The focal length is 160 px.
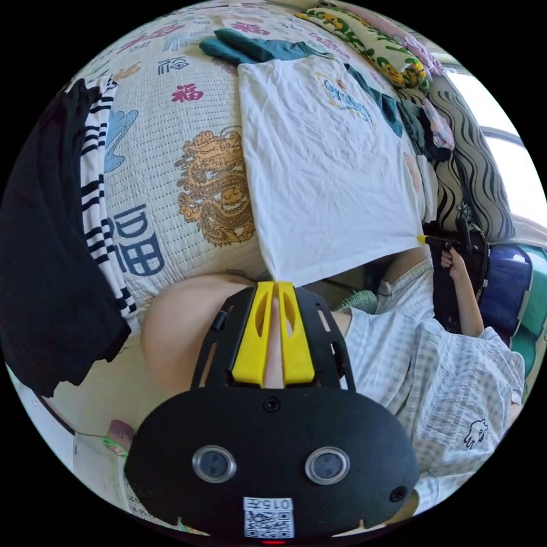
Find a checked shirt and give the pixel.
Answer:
(433,371)

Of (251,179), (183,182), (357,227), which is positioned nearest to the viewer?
(183,182)

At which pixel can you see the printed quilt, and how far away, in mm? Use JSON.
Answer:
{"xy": [188, 171], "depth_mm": 187}

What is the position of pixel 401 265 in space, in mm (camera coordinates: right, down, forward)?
(480, -50, 508)

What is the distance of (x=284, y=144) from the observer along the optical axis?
0.237m

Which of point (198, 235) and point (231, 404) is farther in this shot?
point (198, 235)

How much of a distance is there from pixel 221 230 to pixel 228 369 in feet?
0.716

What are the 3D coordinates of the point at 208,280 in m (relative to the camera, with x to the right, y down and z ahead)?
(-0.105, 0.003, 0.232)

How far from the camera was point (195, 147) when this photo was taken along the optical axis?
18.0 centimetres

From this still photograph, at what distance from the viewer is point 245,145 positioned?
0.687ft

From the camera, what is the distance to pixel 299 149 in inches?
9.84

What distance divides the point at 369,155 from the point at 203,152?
1.439 feet

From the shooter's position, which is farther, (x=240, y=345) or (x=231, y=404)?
(x=240, y=345)

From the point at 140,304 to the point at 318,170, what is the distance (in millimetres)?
410

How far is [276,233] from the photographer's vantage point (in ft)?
0.892

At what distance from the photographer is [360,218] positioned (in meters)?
0.358

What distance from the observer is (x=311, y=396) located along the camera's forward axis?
0.048 meters

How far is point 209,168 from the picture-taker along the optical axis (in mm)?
202

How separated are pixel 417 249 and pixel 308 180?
561mm
